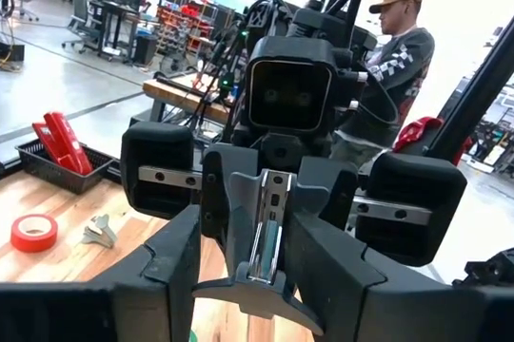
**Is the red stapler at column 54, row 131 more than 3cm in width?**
yes

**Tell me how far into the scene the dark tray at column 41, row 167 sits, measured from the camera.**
Somewhere near 59.9cm.

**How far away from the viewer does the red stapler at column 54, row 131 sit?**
Its depth is about 62.0cm.

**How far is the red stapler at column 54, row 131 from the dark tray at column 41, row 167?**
Estimated: 7.8cm.

